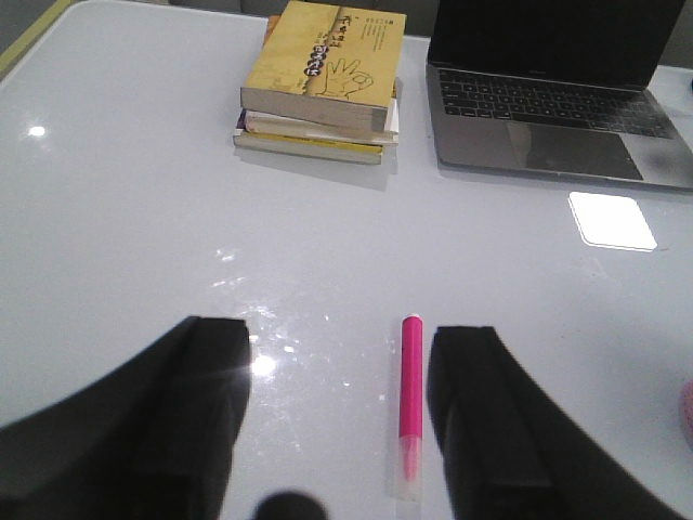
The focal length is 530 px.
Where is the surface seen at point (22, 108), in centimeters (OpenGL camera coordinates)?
(-33.8, 13.2, -55.6)

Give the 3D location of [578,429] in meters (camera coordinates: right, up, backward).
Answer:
(0.035, -0.029, -0.081)

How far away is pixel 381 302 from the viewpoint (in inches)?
17.06

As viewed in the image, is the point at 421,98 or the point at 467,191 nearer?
the point at 467,191

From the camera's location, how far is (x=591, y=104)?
67.5 cm

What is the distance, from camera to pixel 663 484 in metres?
0.354

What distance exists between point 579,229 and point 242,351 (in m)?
0.487

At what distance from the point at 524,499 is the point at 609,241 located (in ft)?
1.634

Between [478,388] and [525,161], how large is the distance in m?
0.523

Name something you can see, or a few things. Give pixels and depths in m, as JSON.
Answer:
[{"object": "pink marker", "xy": [412, 390], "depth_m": 0.367}]

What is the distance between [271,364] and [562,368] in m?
0.221

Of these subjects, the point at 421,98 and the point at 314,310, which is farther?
the point at 421,98

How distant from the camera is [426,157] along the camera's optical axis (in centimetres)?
57.6

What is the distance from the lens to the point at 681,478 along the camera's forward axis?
35.8 centimetres

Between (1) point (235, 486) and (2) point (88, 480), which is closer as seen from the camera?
(2) point (88, 480)

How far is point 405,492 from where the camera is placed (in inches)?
12.94

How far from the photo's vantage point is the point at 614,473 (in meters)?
0.072

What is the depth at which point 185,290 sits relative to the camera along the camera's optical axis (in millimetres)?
421
